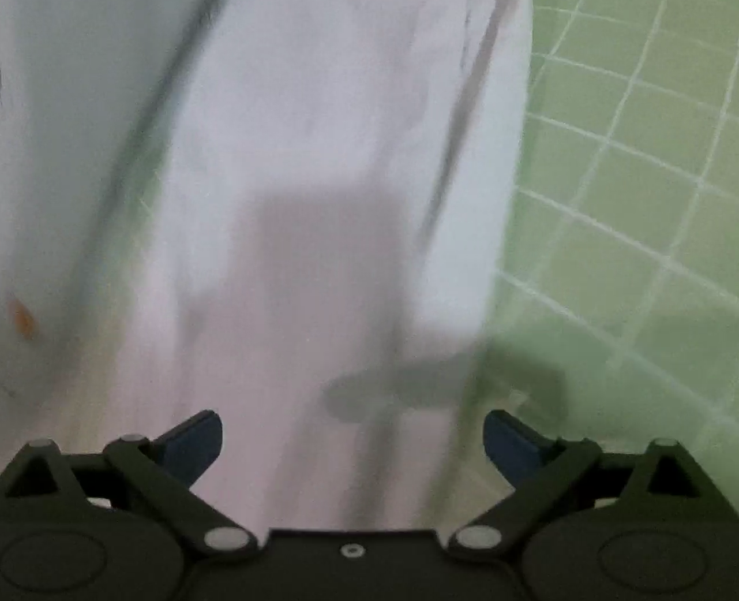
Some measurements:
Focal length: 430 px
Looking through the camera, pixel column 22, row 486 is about 0.060 meters away.
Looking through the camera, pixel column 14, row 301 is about 0.408 meters away.
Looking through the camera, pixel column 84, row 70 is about 0.343 meters away.
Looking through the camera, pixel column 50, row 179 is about 0.379 meters away.
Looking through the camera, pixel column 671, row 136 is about 0.163 meters away.
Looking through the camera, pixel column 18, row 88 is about 0.298 meters away.
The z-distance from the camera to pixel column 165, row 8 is 0.364 meters.
